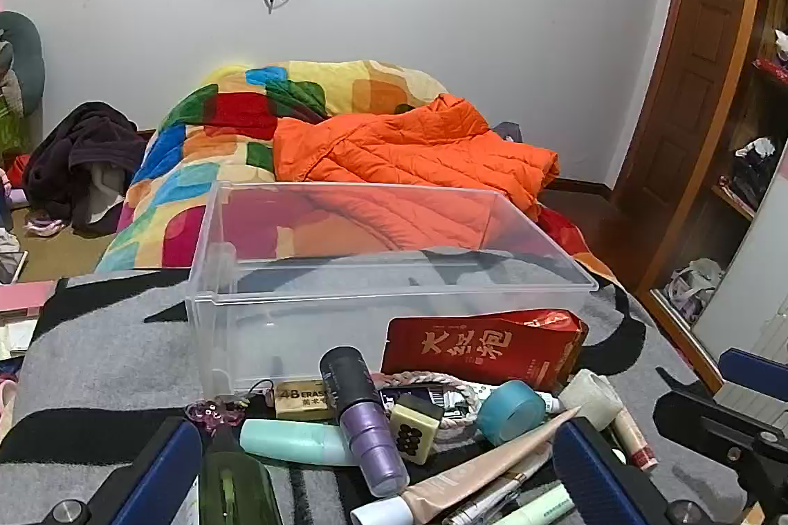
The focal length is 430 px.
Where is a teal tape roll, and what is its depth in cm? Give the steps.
Position in the image: (511, 411)
Edges: (477, 427), (540, 395)
Apparent span = √((540 − 477)² + (427 − 395)²) = 71 px
True span ≈ 3.9 cm
Depth = focal length × true span / apparent span = 430 × 3.9 / 71 = 23.6 cm
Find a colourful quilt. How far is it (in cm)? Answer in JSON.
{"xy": [240, 108], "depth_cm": 79.5}
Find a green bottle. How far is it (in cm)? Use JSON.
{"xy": [236, 518], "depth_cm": 13.5}
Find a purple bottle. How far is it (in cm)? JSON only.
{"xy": [368, 428], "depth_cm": 19.6}
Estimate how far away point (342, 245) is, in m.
0.379
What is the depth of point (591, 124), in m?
2.077
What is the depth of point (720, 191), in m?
1.124
